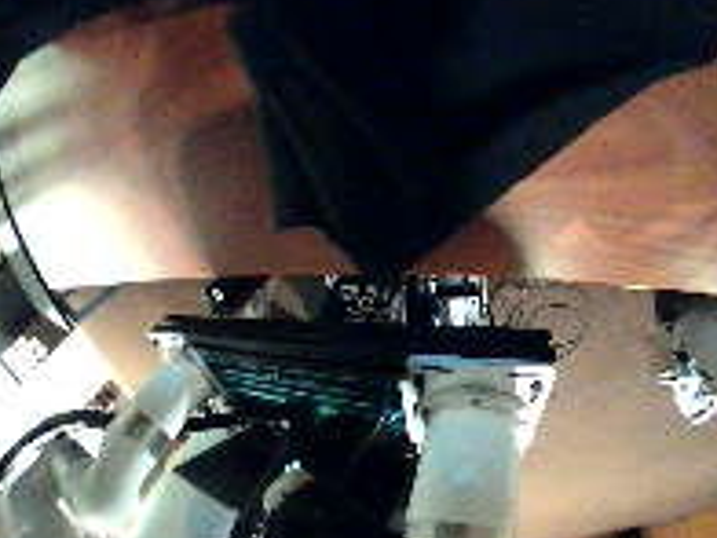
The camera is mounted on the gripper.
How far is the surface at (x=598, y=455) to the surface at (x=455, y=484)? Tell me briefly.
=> Somewhere around 76.4 inches.
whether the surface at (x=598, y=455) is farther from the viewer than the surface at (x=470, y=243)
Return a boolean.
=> true
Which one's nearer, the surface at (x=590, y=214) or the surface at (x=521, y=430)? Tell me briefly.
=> Closer: the surface at (x=590, y=214)
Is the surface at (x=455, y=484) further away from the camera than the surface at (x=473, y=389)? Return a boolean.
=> false
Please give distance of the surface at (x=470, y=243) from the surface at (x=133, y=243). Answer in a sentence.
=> It comes to 10.7 inches.
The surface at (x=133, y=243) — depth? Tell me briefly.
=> Close to 8.4 inches.
